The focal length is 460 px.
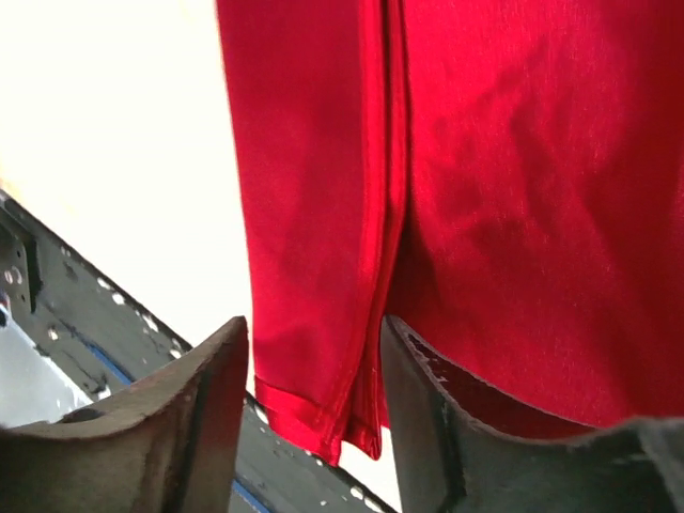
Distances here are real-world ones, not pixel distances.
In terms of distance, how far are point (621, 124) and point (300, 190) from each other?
0.100 meters

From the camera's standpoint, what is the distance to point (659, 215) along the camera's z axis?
0.112 metres

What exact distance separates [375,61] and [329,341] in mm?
99

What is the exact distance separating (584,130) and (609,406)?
0.250ft

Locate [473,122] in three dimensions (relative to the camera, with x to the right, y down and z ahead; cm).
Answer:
(3.7, -3.7, 13.0)

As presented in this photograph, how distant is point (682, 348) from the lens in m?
0.117

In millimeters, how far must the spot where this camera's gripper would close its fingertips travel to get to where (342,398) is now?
43

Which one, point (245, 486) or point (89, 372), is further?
point (89, 372)

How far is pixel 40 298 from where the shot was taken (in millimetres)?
347

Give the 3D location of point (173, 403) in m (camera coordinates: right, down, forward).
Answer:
(-0.028, 0.025, 0.077)

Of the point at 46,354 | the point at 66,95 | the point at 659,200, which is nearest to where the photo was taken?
the point at 659,200

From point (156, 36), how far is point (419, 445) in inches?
7.90

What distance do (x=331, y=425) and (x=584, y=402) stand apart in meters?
0.091

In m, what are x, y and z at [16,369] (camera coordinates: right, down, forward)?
(-0.308, 0.107, 0.423)

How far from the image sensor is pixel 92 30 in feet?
0.742

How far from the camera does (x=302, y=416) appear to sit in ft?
0.626

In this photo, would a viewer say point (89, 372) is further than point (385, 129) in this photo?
Yes

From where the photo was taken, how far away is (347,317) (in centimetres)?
16.9

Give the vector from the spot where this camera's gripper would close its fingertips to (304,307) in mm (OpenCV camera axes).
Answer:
(-6, -2, 32)

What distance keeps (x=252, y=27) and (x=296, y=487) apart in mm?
215

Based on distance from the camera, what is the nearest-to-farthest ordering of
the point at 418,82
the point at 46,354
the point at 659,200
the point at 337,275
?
the point at 659,200
the point at 418,82
the point at 337,275
the point at 46,354

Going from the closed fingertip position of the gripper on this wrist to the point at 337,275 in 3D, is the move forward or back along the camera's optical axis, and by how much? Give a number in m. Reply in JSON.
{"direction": "forward", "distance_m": 0.019}

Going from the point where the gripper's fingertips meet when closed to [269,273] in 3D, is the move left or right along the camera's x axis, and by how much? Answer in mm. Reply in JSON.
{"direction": "left", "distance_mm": 21}

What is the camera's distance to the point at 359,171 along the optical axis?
0.151 metres

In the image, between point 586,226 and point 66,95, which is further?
point 66,95

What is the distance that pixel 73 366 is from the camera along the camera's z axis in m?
0.342

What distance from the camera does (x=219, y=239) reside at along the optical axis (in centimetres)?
21.8
